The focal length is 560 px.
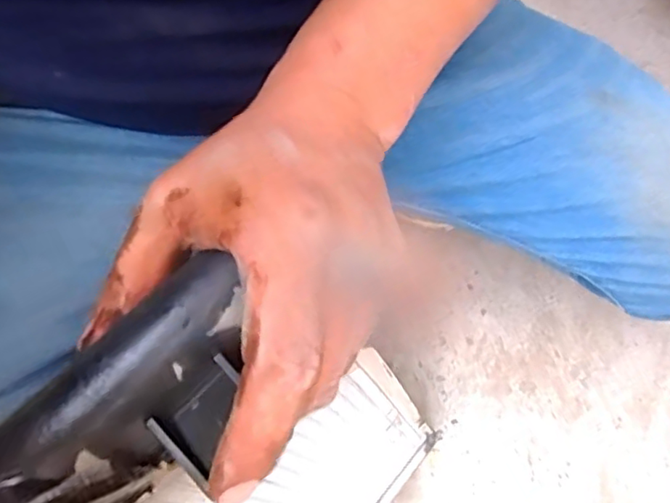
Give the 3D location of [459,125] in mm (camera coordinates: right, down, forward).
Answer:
(87, -88, 377)

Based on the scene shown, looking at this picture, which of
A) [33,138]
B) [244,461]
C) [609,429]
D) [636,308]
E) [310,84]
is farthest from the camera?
[609,429]

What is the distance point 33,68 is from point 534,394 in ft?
1.715

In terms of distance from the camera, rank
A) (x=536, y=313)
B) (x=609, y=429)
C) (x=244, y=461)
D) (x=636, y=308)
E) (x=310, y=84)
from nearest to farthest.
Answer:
(x=244, y=461)
(x=310, y=84)
(x=636, y=308)
(x=609, y=429)
(x=536, y=313)

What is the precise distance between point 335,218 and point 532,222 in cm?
25.0

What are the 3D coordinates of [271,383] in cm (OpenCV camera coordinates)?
(-1.6, 3.7, 18.0)

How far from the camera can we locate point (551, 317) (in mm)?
617

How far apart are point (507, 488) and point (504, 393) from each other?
8.8 cm

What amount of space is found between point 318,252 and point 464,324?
0.486 metres

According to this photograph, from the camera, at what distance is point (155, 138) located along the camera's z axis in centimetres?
37.3

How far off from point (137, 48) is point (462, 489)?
0.501 metres

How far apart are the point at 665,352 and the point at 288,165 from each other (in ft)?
1.757

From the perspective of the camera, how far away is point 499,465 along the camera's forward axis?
0.584 meters

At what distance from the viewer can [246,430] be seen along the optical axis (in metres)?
0.182

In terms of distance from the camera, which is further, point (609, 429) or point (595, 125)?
point (609, 429)

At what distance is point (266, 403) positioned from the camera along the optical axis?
0.592 ft

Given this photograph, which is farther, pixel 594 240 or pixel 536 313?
pixel 536 313

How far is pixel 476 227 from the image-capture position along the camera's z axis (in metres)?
0.424

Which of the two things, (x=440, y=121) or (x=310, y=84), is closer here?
(x=310, y=84)

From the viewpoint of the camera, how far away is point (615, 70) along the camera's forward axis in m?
0.379

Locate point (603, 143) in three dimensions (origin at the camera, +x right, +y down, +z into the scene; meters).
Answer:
(0.189, -0.075, 0.363)

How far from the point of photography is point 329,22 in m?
0.241

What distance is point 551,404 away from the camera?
23.08 inches
